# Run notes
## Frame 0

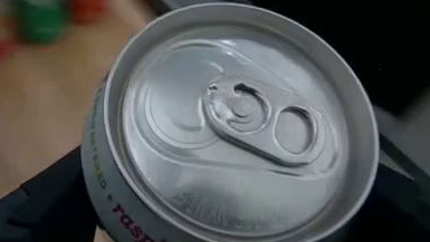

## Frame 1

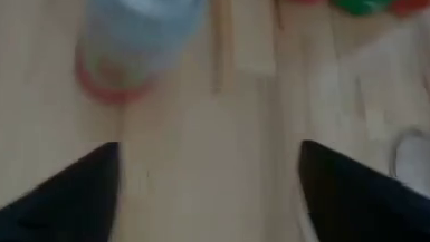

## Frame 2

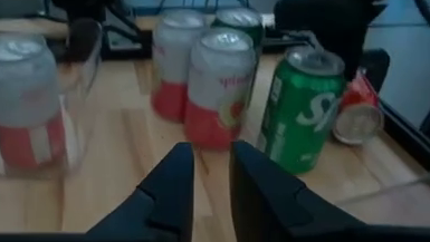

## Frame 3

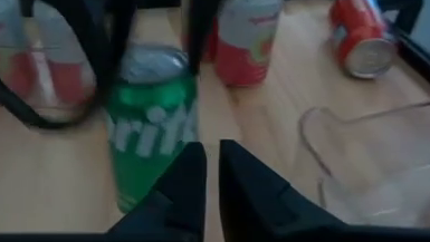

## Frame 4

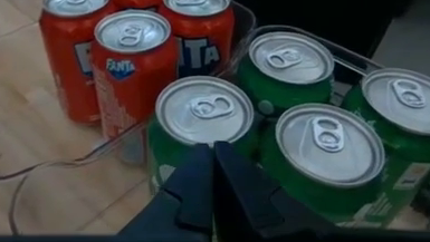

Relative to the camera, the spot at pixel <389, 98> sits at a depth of 23.2 cm.
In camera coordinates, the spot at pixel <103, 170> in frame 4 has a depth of 32.1 cm.
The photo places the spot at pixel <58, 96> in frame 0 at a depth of 39.4 cm.
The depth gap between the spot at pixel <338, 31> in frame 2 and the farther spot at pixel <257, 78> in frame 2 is 26.4 cm.
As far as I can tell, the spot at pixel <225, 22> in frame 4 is 28.9 cm from the camera.
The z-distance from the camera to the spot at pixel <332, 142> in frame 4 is 20.2 cm.
